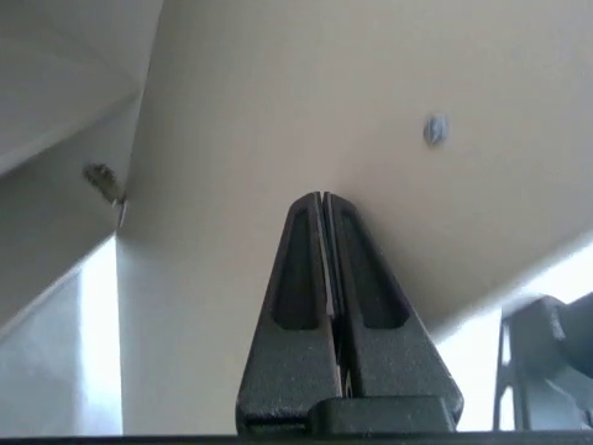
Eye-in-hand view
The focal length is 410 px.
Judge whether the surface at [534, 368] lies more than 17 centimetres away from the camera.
yes
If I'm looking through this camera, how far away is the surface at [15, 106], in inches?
13.7 inches
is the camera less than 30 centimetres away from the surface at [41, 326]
no
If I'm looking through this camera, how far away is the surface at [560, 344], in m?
0.398 metres
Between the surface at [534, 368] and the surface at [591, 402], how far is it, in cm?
5.6 centimetres
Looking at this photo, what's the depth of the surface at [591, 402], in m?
0.384 metres
